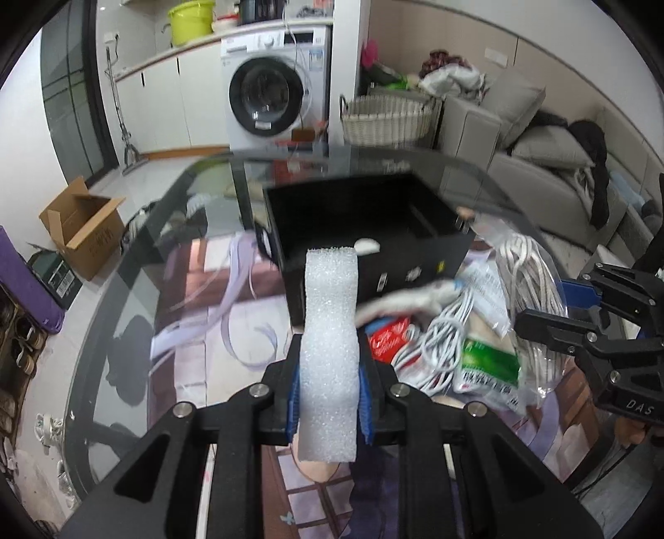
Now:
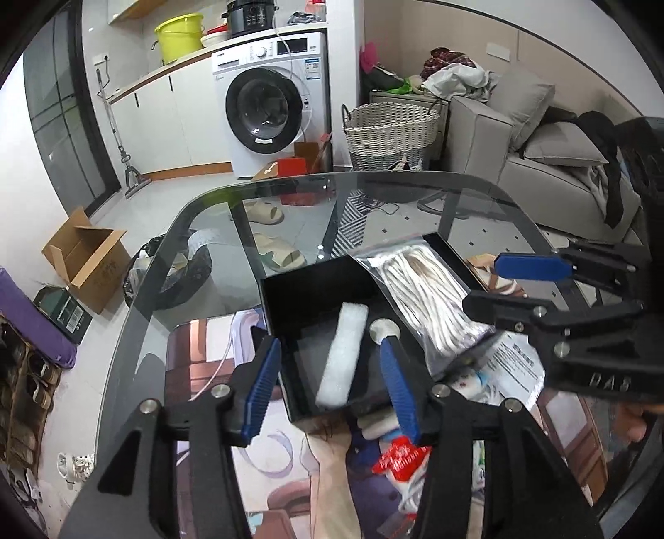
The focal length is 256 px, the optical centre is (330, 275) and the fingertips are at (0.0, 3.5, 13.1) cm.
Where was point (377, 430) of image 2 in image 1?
[361, 318]
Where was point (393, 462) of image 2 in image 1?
[375, 348]
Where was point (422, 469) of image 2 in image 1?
[404, 350]
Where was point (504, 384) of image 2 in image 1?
[479, 301]
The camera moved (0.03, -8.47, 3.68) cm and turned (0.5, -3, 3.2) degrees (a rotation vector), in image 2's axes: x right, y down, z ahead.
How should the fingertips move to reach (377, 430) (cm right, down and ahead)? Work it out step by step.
Same point in image 1: (361, 318)
Lens distortion: too large to triangulate
Depth ≈ 16.8 cm
Right of the camera ≈ 3.6 cm
Down from the camera ≈ 12.0 cm
Offset = (right, down, depth) - fingertips = (3.6, 12.0, 16.8) - (0.0, 3.5, 13.1) = (3.6, 8.5, 3.7) cm
Between the fingers? no
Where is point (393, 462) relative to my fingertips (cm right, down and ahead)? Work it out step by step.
Same point in image 1: (375, 348)
Lens distortion: too large to triangulate
Depth ≈ 14.7 cm
Right of the camera ≈ 4.6 cm
Down from the camera ≈ 13.9 cm
Offset = (right, down, depth) - fingertips = (4.6, 13.9, 14.7) - (0.0, 3.5, 13.1) = (4.6, 10.4, 1.6) cm
Between the fingers? no
